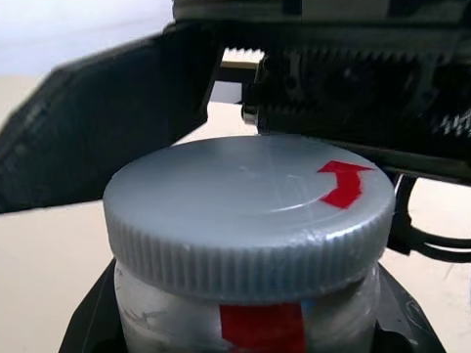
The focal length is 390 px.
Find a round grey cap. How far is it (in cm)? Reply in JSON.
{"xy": [278, 217], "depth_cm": 6.8}
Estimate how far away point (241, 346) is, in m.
0.07
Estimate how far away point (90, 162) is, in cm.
9.5
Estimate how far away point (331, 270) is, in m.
0.07
